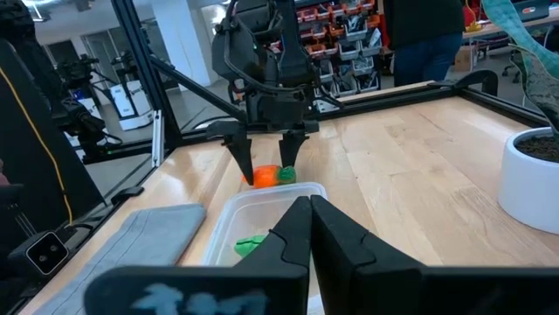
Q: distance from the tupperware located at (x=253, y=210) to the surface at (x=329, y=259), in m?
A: 0.273
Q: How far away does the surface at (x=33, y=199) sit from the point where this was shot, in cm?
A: 188.7
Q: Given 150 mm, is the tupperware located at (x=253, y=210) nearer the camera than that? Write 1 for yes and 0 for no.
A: 0
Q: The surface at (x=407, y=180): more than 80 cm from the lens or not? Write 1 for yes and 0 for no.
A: 0
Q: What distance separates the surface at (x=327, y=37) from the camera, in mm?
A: 1930
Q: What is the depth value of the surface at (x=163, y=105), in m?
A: 0.679
